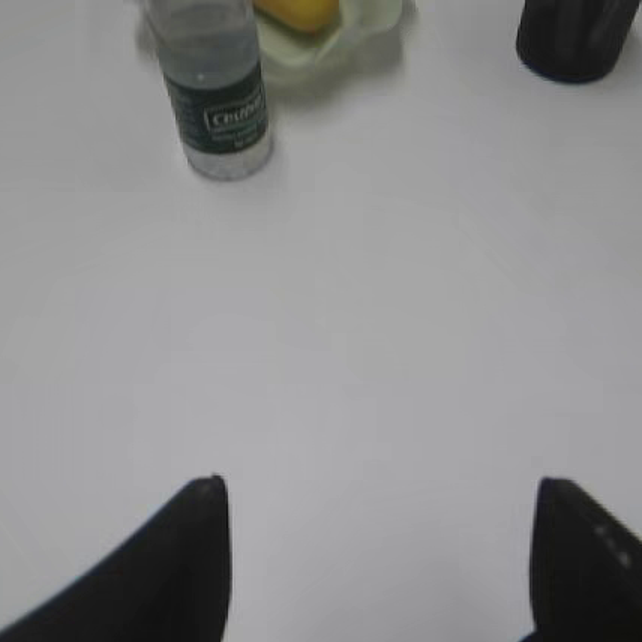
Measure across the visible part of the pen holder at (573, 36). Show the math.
Physical size ≈ 7.6 cm
Edges: (516, 42), (624, 42)
Size in the image = 624 − 516 = 108 px
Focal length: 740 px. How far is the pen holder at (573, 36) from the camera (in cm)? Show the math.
Depth = focal length × physical size / size in the image = 740 × 7.6 / 108 = 52.1 cm
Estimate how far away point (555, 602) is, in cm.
10.6
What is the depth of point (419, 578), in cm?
36.5
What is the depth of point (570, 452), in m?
0.401
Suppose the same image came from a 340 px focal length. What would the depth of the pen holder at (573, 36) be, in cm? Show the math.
Depth = focal length × physical size / size in the image = 340 × 7.6 / 108 = 23.9 cm
